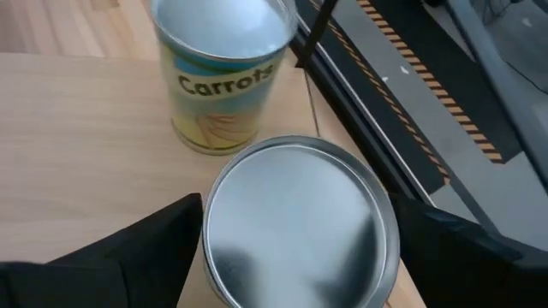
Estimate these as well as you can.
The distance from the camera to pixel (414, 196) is 263 millimeters.
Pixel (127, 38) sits 281 millimeters from the camera.
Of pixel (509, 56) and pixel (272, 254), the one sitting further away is pixel (509, 56).
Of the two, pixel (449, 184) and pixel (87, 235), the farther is pixel (449, 184).
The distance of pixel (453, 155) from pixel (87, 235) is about 1653 millimeters.
